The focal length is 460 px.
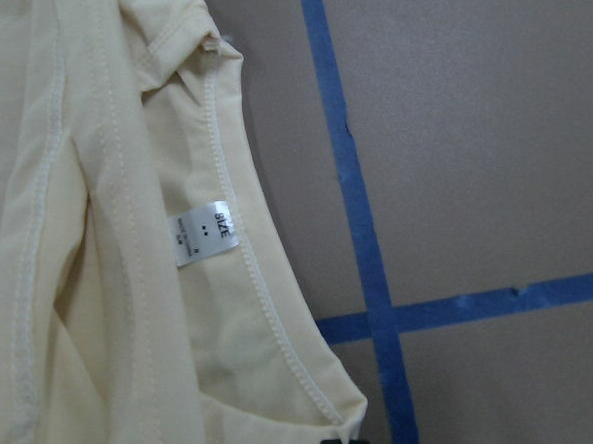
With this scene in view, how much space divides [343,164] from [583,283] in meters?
0.104

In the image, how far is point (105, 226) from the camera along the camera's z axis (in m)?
0.181

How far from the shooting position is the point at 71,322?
178 mm

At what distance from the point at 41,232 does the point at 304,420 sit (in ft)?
0.391

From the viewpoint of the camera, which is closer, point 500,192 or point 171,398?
point 171,398

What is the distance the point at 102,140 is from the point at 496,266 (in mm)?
162

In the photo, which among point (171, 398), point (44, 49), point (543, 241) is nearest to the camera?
point (171, 398)

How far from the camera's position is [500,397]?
0.164 meters

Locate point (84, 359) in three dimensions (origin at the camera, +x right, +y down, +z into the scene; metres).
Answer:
(-0.080, 0.052, 0.175)

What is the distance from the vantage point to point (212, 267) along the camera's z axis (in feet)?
0.601

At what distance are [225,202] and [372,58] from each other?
9.2 centimetres

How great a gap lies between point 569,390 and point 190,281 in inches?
5.74

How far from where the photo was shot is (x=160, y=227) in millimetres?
179

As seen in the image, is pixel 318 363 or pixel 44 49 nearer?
pixel 318 363

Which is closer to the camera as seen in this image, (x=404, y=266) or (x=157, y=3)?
(x=404, y=266)

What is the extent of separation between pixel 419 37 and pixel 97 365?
192 mm

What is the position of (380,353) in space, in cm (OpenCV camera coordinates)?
(3.1, 4.9, 17.2)

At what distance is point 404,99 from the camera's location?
19.9 cm

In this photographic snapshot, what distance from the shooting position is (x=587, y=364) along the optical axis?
166 millimetres

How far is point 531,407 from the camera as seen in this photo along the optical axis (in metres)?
0.163

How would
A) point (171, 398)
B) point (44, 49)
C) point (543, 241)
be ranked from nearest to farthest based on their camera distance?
point (171, 398) → point (543, 241) → point (44, 49)

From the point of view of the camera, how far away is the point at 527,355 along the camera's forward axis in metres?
0.168

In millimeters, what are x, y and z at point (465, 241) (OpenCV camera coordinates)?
(67, 8, 181)
